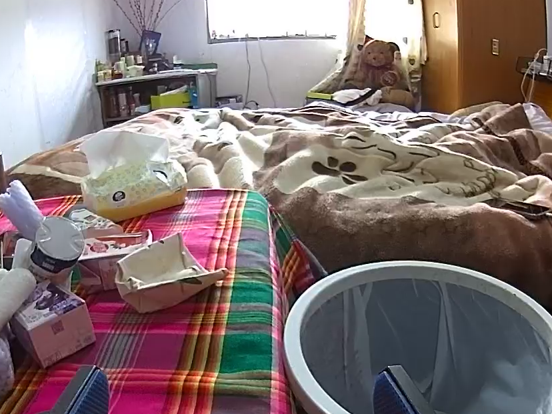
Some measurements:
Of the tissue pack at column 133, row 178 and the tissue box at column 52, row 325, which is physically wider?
tissue pack

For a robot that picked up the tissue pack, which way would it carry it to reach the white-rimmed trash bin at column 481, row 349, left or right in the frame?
right

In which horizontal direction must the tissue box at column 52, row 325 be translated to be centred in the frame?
right

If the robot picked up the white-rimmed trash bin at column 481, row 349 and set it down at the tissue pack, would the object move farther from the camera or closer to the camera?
farther

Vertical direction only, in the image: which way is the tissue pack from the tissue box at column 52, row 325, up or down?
up

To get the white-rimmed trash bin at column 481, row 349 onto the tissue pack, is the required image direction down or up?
up

